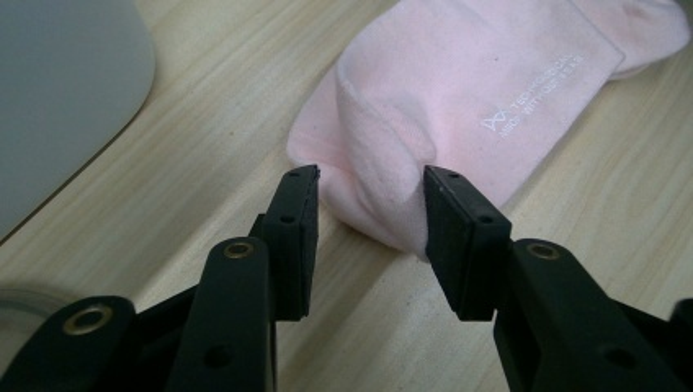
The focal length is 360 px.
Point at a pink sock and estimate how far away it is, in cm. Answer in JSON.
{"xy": [460, 85], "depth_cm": 12.2}
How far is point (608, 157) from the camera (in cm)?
14.4
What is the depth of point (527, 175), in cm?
11.6
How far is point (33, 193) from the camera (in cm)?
10.6
